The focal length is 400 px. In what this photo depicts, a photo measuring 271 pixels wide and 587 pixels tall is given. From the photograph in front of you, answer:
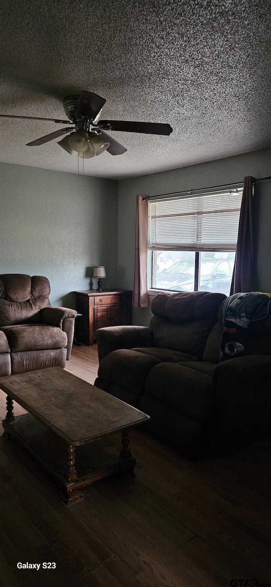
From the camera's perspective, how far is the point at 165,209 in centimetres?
552

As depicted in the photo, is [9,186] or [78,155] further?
[9,186]

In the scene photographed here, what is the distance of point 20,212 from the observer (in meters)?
5.29

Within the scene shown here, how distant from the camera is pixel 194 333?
3.55 metres

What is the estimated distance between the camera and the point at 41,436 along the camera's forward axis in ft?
8.43

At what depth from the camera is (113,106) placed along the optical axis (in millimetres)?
3090

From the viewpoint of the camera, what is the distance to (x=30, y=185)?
210 inches

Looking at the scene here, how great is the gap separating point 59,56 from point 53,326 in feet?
9.79

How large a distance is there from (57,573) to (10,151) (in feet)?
13.6

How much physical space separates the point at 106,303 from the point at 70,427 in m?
3.73

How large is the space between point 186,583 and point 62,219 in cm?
485

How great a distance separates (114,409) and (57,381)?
0.63 metres

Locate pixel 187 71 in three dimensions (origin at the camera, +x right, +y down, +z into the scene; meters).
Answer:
(0.33, -1.39, 2.48)

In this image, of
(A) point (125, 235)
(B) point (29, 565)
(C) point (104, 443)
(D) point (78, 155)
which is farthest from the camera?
(A) point (125, 235)

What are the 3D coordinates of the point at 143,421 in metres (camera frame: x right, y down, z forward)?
(0.05, 0.71, 2.19)

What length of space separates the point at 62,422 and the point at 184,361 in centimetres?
143

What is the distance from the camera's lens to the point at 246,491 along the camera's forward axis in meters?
2.22

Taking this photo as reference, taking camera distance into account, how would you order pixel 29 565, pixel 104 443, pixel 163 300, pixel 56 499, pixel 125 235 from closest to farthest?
pixel 29 565 < pixel 56 499 < pixel 104 443 < pixel 163 300 < pixel 125 235

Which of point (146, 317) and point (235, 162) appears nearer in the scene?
point (235, 162)

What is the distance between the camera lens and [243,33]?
6.59ft

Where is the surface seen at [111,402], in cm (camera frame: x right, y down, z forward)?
(-15, 66, 242)

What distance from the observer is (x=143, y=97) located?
2904 millimetres

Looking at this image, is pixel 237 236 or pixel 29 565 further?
pixel 237 236
